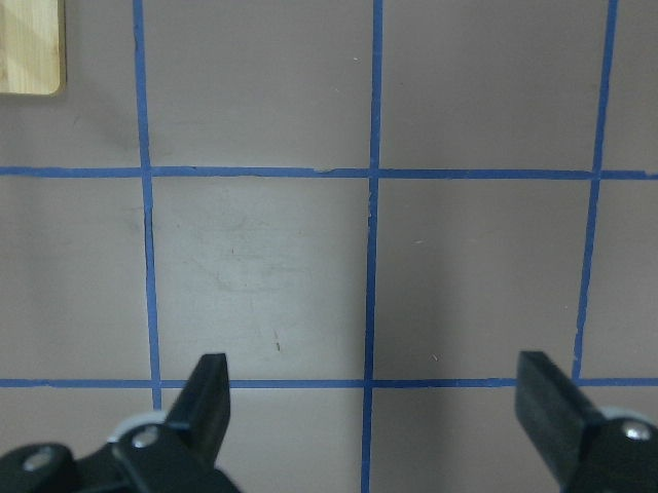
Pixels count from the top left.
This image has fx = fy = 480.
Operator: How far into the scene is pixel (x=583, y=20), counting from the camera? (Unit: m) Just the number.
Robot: 0.486
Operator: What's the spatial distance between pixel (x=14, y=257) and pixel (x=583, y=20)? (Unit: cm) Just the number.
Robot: 64.0
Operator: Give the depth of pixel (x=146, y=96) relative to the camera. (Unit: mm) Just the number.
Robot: 486
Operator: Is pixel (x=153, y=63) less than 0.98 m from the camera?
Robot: yep
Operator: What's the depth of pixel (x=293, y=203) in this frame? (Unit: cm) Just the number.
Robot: 50.8
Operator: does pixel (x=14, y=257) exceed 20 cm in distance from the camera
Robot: yep
